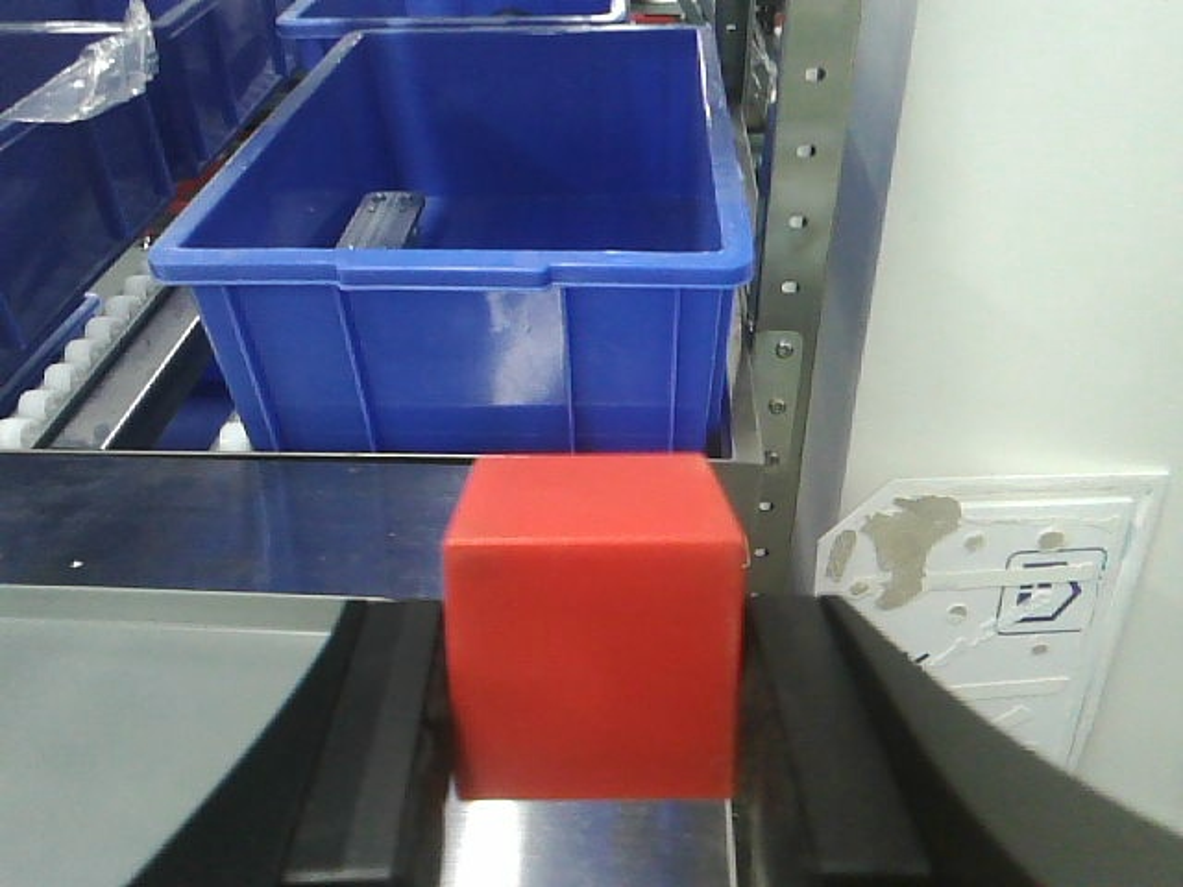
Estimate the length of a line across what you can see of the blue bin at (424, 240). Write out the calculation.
Real size ≈ 35.1 cm
Edges: (157, 243), (749, 237)
Size in the image = √((749 - 157)² + (243 - 237)²) = 592 px
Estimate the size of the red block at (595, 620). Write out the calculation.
Real size ≈ 4.7 cm
Edges: (595, 455), (595, 797)
Size in the image = 797 - 455 = 342 px
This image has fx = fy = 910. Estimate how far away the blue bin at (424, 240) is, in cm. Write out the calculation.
Depth = focal length × real size / size in the image = 910 × 35.1 / 592 = 54.0 cm
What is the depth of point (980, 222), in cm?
74.1
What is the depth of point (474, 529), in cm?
10.7
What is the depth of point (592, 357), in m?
0.566
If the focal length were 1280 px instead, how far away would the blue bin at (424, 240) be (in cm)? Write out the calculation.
Depth = focal length × real size / size in the image = 1280 × 35.1 / 592 = 75.9 cm
